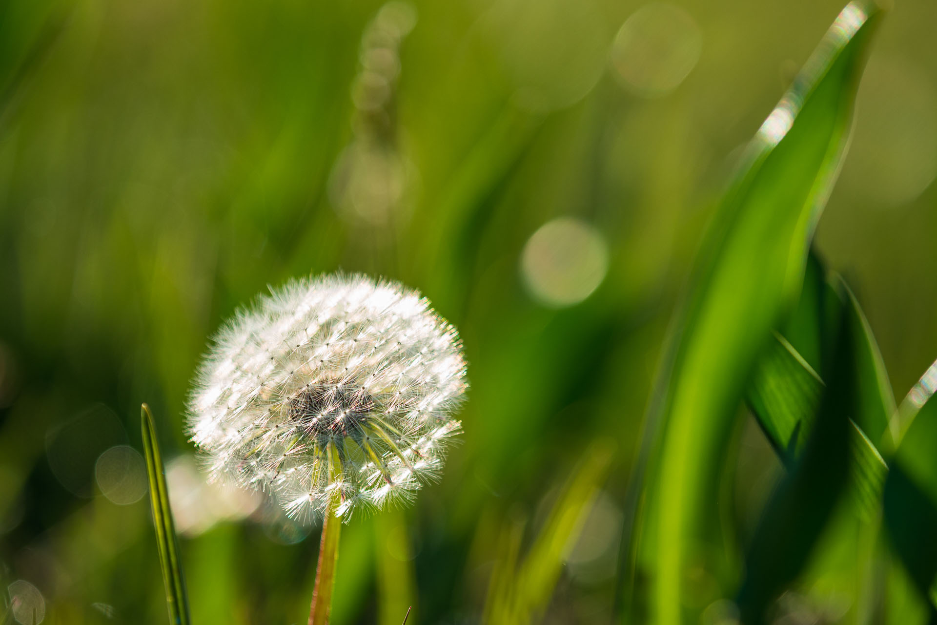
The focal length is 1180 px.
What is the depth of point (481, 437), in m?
0.253
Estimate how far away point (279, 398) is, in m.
0.180
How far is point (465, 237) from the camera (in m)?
0.259
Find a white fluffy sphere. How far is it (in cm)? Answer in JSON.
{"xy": [331, 394], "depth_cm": 17.7}
